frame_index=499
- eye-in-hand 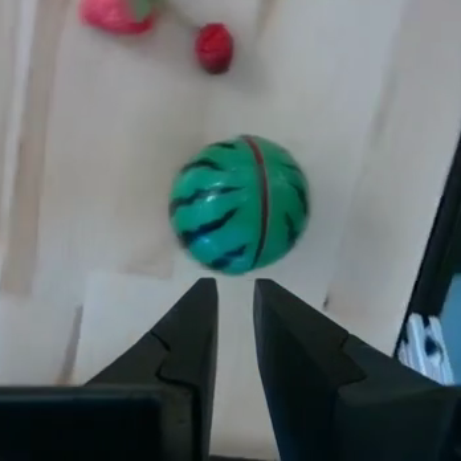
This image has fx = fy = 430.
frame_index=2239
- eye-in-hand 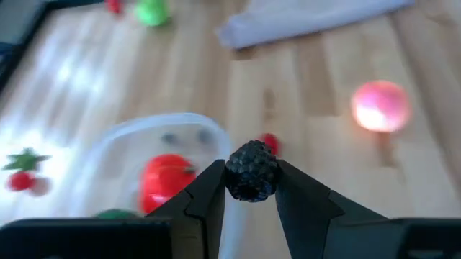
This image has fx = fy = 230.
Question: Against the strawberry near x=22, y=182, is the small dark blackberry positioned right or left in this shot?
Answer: right

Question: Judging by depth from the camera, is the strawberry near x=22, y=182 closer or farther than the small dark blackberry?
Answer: farther

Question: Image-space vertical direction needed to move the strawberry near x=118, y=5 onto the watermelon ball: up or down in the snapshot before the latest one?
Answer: down

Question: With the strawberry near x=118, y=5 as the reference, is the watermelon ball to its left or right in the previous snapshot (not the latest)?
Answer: right

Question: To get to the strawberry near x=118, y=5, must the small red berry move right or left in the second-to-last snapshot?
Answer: left

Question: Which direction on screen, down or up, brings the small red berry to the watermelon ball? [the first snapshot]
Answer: down

